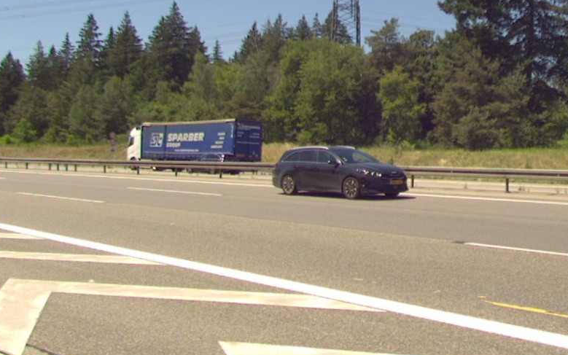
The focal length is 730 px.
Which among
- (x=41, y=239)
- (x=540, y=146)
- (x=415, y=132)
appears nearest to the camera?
(x=41, y=239)

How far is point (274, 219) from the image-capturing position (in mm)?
16725

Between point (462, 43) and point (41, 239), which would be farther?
point (462, 43)

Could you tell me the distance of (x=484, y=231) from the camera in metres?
13.2

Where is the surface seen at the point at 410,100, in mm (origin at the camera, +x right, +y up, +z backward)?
(13591, 7913, -76548)

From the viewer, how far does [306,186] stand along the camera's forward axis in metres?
22.1

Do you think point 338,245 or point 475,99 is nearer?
point 338,245

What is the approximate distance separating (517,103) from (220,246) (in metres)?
64.2

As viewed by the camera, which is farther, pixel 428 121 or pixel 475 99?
pixel 428 121

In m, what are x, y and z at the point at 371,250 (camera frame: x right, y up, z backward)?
(1.35, -1.08, -11.07)

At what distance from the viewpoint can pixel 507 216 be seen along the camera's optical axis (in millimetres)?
16392

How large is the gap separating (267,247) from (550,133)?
222 ft

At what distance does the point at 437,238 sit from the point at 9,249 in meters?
7.10

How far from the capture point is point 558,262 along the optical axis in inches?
365

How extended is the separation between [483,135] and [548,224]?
176ft

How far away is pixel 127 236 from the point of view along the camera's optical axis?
45.6 feet

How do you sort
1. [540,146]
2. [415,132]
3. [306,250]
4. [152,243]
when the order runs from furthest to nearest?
[415,132] > [540,146] > [152,243] > [306,250]

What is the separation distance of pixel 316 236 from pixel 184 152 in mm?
47203

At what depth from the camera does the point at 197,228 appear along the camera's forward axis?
15.1 m

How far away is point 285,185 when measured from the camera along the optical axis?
2216 centimetres

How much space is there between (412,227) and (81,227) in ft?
22.8

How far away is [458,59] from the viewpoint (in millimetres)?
73329

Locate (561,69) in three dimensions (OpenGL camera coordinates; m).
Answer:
(30.37, 11.42, -76.38)
